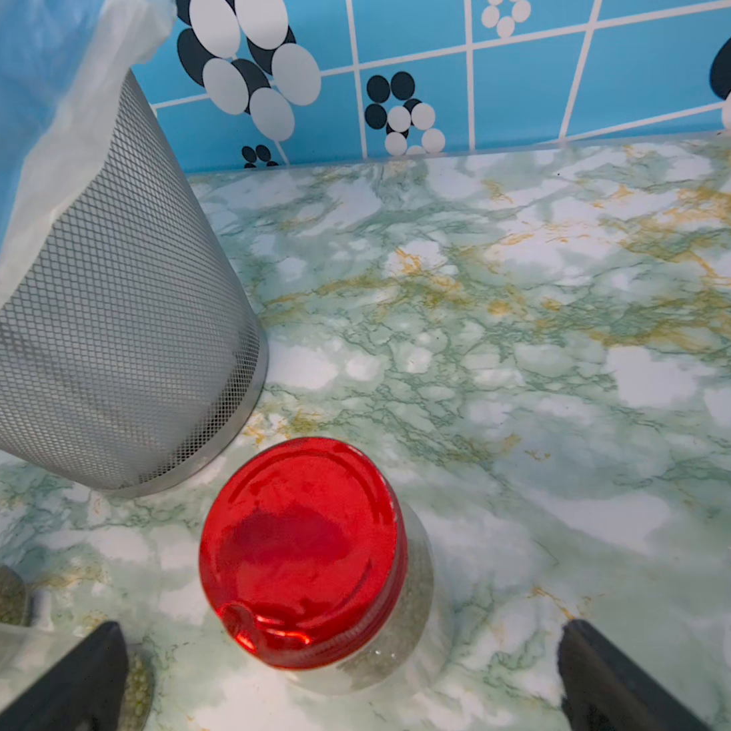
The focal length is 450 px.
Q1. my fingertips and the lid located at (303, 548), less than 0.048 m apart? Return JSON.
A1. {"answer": true}

